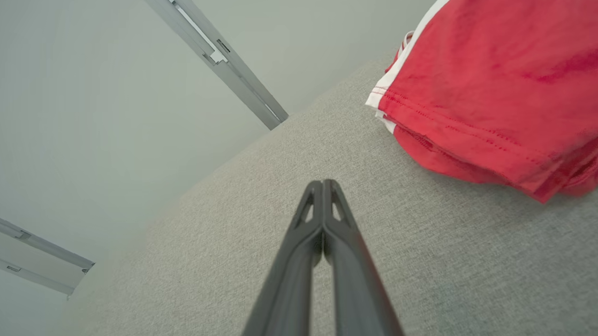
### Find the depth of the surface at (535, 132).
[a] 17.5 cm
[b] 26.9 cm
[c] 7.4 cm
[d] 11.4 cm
d

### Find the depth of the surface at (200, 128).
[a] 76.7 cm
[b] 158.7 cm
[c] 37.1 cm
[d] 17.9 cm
a

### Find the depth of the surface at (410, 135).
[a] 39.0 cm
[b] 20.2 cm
b

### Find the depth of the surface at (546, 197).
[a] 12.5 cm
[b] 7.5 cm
a

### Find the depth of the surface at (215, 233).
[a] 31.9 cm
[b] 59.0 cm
a

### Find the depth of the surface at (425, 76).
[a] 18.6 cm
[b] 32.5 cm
a

